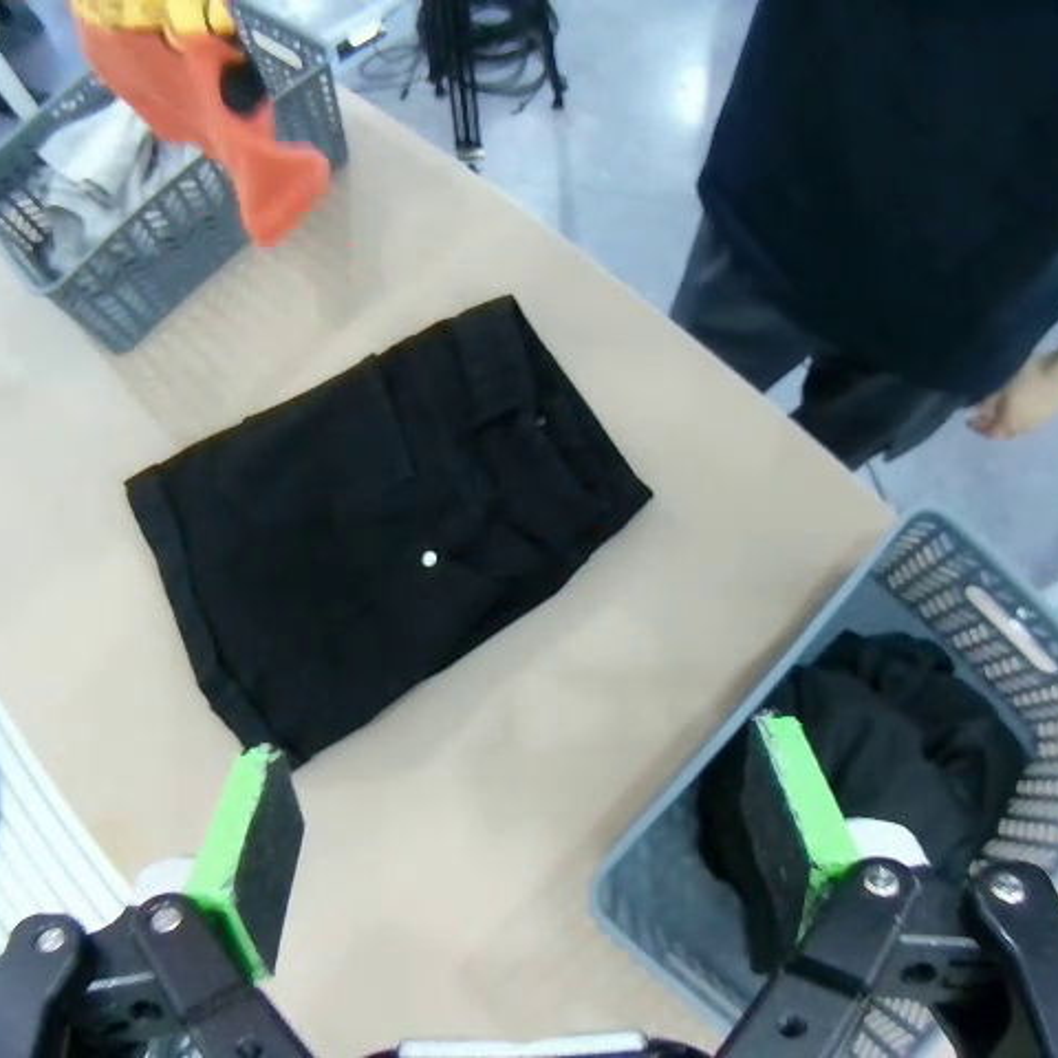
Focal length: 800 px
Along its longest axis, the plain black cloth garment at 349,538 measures 12.8 inches.
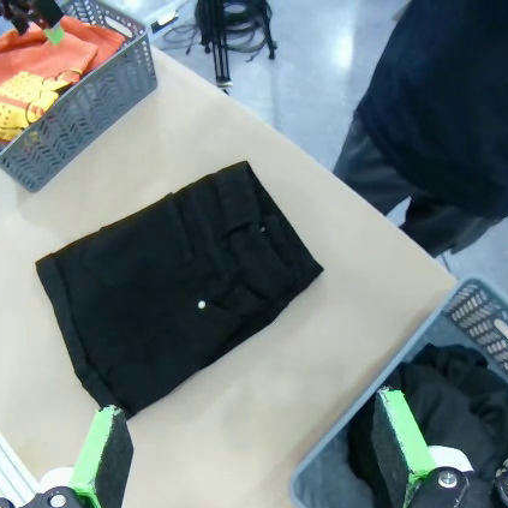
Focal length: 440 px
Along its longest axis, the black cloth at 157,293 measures 12.8 inches.
